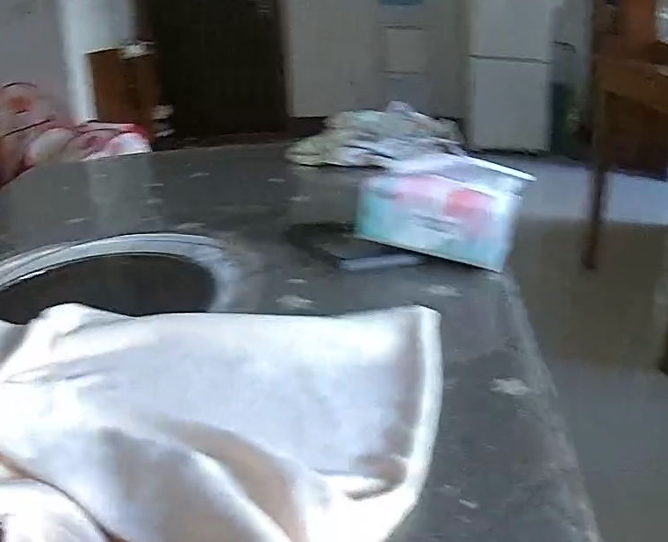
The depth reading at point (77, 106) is 3.59 metres.
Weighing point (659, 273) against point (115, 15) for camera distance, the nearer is point (659, 273).
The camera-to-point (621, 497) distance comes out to 1.22 metres.
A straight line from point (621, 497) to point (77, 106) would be 3.49 metres long.
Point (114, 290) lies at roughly 0.54 metres from the camera.
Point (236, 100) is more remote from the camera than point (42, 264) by 3.90 metres.
